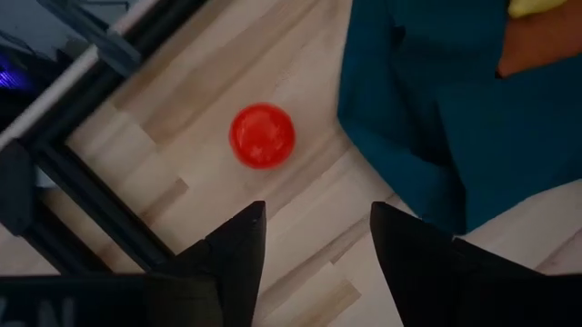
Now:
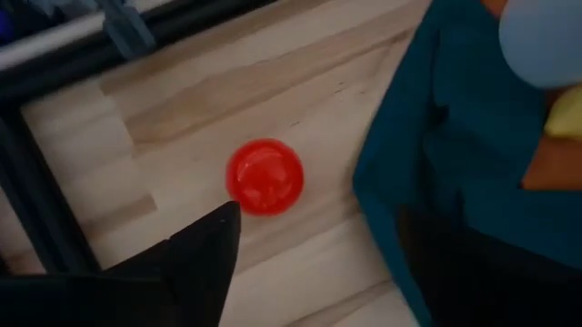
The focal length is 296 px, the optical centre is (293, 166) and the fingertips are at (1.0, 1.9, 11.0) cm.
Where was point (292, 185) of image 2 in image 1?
[284, 136]
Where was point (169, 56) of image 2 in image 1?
[156, 63]
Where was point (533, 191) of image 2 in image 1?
[511, 76]
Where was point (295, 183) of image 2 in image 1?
[287, 133]
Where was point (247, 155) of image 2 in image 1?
[241, 122]
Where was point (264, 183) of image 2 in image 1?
[261, 141]
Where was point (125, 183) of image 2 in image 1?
[159, 174]
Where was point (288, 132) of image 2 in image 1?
[273, 92]
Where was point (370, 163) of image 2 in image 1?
[350, 98]
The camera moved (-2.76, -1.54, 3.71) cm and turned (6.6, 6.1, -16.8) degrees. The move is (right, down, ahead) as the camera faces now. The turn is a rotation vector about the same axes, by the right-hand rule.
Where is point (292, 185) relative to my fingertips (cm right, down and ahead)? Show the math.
In image 1: (284, 136)
Lens distortion: small
Corrected for the turn = (284, 136) rotated by (-6.6, -6.1, 16.8) degrees = (257, 164)
Shift in x = 257 − 292 = -35 px
Pixels from centre = 257 − 293 = -36 px
Depth = (focal length × move right − pixels from centre × move ahead) ÷ shift = (296 × (-2.76) − (-36) × 3.71) ÷ (-35) = (-816.96 − (-133.56)) ÷ (-35) = -683.4 ÷ (-35) = 19.5 cm
Right of the camera = (x − centre x) × depth ÷ focal length = (292 − 293) × 19.5 ÷ 296 = -0.1 cm
Down from the camera = (y − centre y) × depth ÷ focal length = (185 − 166) × 19.5 ÷ 296 = 1.3 cm
Offset = (right, down, depth) − fingertips = (-0.1, 1.3, 19.5) − (1.0, 1.9, 11.0) = (-1.1, -0.6, 8.5) cm
Is that point where the fingertips would close? no
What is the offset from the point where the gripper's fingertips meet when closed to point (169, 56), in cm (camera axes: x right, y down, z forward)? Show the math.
In image 1: (156, 63)
Lens distortion: small
Corrected for the turn = (156, 63) rotated by (-6.6, -6.1, 16.8) degrees = (155, 56)
Shift in x = 155 − 169 = -14 px
Pixels from centre = 155 − 293 = -138 px
Depth = (focal length × move right − pixels from centre × move ahead) ÷ shift = (296 × (-2.76) − (-138) × 3.71) ÷ (-14) = (-816.96 − (-511.98)) ÷ (-14) = -304.98 ÷ (-14) = 21.8 cm
Right of the camera = (x − centre x) × depth ÷ focal length = (169 − 293) × 21.8 ÷ 296 = -9.1 cm
Down from the camera = (y − centre y) × depth ÷ focal length = (56 − 166) × 21.8 ÷ 296 = -8.1 cm
Offset = (right, down, depth) − fingertips = (-9.1, -8.1, 21.8) − (1.0, 1.9, 11.0) = (-10.1, -10.0, 10.8) cm
Is that point where the fingertips would close? no
